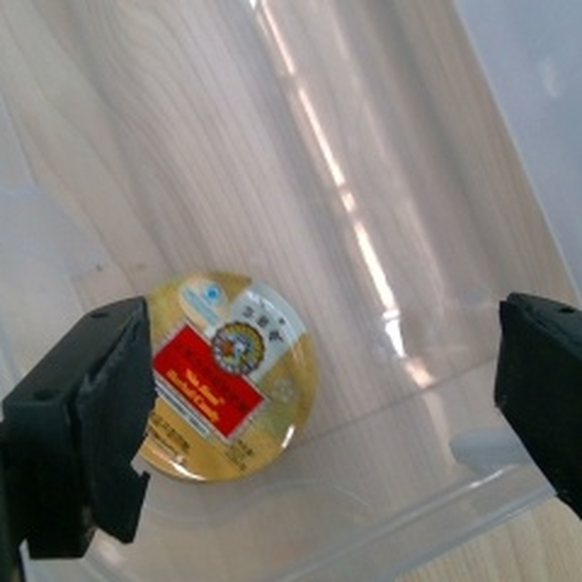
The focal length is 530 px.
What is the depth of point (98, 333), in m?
0.086
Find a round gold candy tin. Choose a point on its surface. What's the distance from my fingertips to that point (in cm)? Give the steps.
Where the fingertips would meet: pixel (324, 331), depth ≈ 11.2 cm
Round gold candy tin: pixel (231, 345), depth ≈ 17.8 cm
Ahead = object depth − fingertip depth = 17.8 − 11.2 = 6.6 cm
Right of the fingertips ≈ -2.6 cm
Down from the fingertips ≈ 1.0 cm
Total distance = √(ahead² + right² + down²) = √(6.6² + (-2.6)² + 1.0²) = 7.2 cm
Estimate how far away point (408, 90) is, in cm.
22.3
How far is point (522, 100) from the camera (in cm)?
23.1
